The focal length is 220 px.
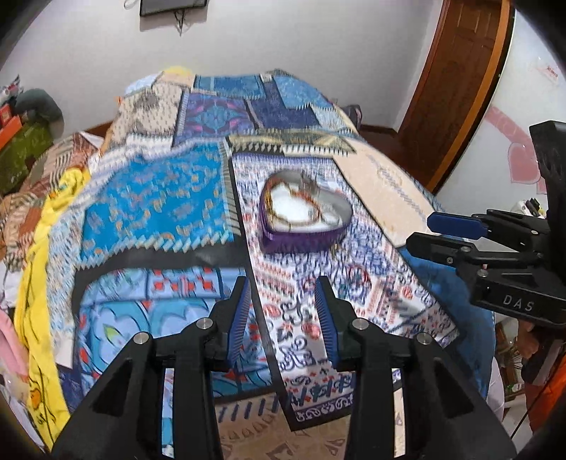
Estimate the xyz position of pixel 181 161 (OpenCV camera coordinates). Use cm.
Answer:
(-16.4, -10.6, 30.9)

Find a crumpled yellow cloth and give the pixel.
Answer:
[35,283]

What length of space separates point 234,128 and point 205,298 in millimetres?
429

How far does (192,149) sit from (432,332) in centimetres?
45.0

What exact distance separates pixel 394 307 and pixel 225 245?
175 mm

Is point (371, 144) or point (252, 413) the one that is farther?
point (371, 144)

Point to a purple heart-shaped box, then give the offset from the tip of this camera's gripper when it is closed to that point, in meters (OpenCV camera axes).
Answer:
[304,244], offset (0.020, -0.019, 0.071)

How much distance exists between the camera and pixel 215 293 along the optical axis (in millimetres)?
173

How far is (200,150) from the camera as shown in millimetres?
354

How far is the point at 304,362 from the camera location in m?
0.144

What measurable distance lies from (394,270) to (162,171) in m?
0.323

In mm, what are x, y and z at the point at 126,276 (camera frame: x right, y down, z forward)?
(-140, 43, 153)

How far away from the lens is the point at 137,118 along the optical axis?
393 mm

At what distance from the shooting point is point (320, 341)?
6.14 inches

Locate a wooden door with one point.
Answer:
[456,71]

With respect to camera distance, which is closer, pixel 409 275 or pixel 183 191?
pixel 409 275

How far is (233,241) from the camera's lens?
214mm

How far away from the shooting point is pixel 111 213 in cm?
20.5

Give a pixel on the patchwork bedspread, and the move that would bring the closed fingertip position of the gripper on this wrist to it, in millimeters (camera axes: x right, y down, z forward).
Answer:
(152, 198), offset (-160, -70, 99)

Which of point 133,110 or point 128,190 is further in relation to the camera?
point 133,110

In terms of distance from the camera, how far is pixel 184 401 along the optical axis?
0.132 feet
